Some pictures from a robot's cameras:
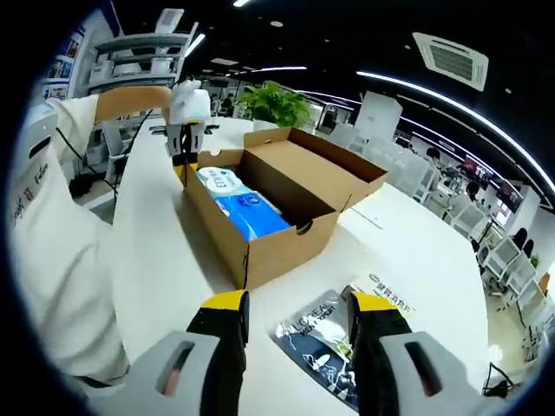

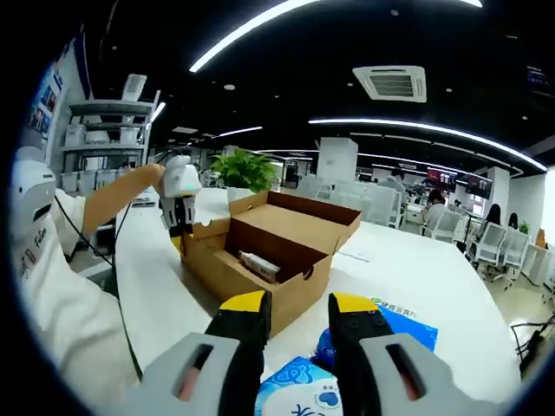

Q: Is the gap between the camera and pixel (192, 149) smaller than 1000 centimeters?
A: yes
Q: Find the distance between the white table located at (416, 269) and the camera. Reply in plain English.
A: The range from the camera to the white table located at (416, 269) is 45.6 centimeters.
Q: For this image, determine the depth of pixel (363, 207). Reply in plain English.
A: Seen from the camera, pixel (363, 207) lies at a depth of 118.2 centimeters.
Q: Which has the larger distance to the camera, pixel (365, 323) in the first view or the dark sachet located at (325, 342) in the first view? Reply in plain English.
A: Between pixel (365, 323) in the first view and the dark sachet located at (325, 342) in the first view, the one lying at greater depth is the dark sachet located at (325, 342) in the first view.
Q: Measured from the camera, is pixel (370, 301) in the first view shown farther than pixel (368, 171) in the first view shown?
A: no
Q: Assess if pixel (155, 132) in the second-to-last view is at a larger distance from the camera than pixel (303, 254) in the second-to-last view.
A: yes
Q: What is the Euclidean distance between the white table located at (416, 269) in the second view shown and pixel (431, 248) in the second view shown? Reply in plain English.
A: Measured in 3D, the distance from the white table located at (416, 269) in the second view shown to pixel (431, 248) in the second view shown is 34.0 centimeters.
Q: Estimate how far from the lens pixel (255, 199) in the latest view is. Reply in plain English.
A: The range from the camera to pixel (255, 199) in the latest view is 54.1 centimeters.
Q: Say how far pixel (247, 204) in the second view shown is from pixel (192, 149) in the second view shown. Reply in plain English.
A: Pixel (192, 149) in the second view shown lies at a distance from pixel (247, 204) in the second view shown of about 568.5 centimeters.
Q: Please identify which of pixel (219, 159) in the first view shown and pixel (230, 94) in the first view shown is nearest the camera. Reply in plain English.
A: Out of pixel (219, 159) in the first view shown and pixel (230, 94) in the first view shown, closest to the camera is pixel (219, 159) in the first view shown.
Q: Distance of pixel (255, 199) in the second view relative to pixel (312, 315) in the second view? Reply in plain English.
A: distance from pixel (312, 315) in the second view to pixel (255, 199) in the second view is roughly 37.2 centimeters
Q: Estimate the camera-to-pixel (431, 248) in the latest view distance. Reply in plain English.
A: Along the camera's viewing axis, pixel (431, 248) in the latest view is 66.7 centimeters out.
